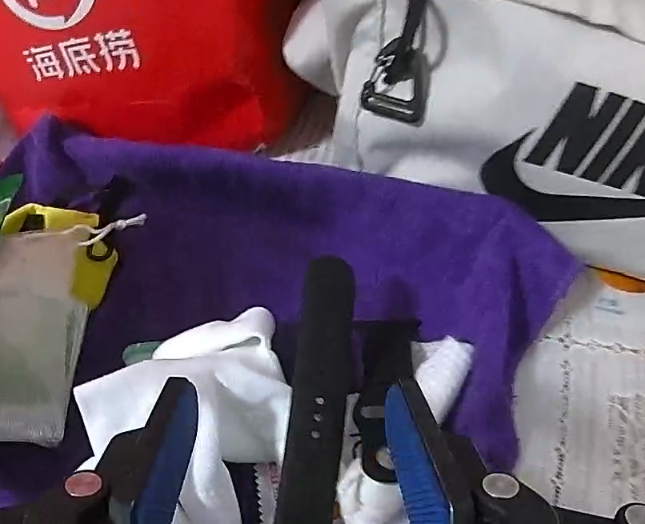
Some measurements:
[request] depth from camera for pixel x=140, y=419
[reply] 0.14 m
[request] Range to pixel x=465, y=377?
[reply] 0.18 m
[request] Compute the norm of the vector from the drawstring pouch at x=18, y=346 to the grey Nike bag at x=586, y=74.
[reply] 0.27 m
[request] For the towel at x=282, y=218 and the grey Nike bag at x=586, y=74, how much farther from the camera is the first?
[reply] 0.09 m
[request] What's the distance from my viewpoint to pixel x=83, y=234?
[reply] 0.22 m
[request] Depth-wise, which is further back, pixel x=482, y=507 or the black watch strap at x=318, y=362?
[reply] The black watch strap at x=318, y=362
